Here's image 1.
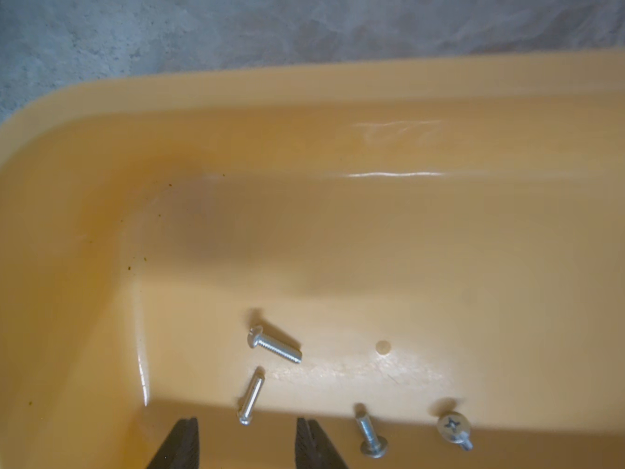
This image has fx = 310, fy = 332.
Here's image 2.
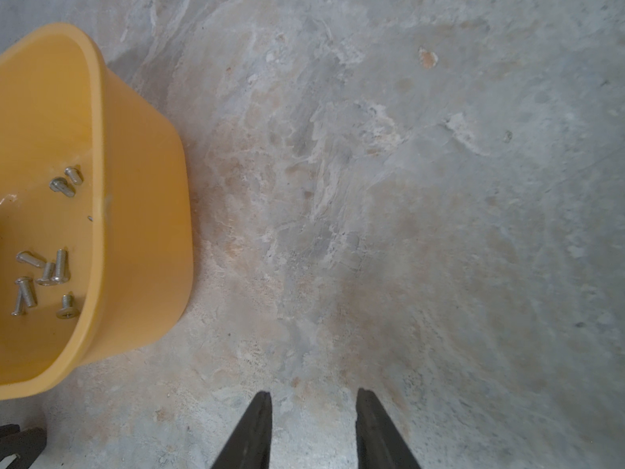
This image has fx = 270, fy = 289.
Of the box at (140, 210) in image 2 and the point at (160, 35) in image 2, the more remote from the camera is the point at (160, 35) in image 2.
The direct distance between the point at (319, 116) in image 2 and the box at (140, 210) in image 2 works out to 4 in.
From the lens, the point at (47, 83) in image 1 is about 4 in away.
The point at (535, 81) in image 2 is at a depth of 5 in.
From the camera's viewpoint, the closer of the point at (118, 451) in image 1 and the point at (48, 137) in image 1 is the point at (48, 137) in image 1.
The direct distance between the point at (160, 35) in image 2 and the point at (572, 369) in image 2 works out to 12 in.
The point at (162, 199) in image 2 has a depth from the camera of 6 in.
